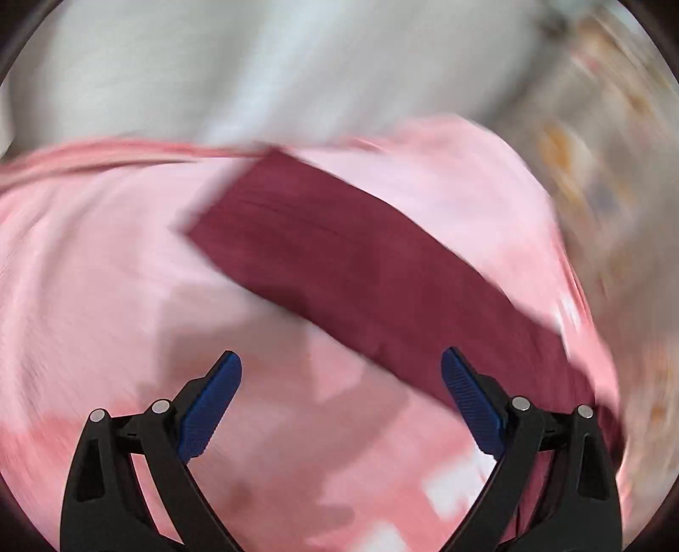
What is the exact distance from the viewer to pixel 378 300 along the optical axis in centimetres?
18.4

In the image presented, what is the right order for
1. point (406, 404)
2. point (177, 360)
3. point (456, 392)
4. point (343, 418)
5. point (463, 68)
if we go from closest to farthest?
1. point (456, 392)
2. point (177, 360)
3. point (343, 418)
4. point (406, 404)
5. point (463, 68)

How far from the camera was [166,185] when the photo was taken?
15.5 cm

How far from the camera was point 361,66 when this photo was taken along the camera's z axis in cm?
22.1

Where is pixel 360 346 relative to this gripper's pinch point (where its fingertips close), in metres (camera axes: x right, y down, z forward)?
(0.014, 0.010, 0.034)

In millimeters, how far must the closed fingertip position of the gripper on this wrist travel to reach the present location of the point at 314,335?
32

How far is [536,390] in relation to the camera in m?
0.20

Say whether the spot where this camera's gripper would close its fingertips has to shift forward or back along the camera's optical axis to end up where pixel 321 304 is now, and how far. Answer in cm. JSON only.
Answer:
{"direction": "forward", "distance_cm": 3.4}

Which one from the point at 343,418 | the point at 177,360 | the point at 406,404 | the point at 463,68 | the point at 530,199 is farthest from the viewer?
the point at 530,199

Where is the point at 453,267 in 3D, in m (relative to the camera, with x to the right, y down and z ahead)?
(0.113, -0.009, 0.243)

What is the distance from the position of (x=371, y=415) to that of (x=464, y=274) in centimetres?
17.2

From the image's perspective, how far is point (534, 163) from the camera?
16.53 inches

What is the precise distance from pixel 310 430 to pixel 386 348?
7.4 centimetres

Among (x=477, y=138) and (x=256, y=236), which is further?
(x=477, y=138)

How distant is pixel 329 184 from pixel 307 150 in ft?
0.24

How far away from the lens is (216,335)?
13.2cm

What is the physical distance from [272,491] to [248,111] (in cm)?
30.0

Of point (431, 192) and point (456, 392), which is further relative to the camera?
point (431, 192)

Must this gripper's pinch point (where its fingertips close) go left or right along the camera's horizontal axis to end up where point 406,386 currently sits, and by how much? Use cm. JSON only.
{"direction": "right", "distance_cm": 4.6}

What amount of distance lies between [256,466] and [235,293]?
10.1 cm

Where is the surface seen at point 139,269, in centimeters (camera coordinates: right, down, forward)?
(-12.1, -0.4, 12.6)

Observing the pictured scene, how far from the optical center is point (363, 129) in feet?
1.06

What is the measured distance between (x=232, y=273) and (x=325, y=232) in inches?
3.00

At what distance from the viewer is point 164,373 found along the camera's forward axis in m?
0.11

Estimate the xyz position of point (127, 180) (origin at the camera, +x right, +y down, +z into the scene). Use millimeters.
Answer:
(-162, -73, 141)

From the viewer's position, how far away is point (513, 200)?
334mm
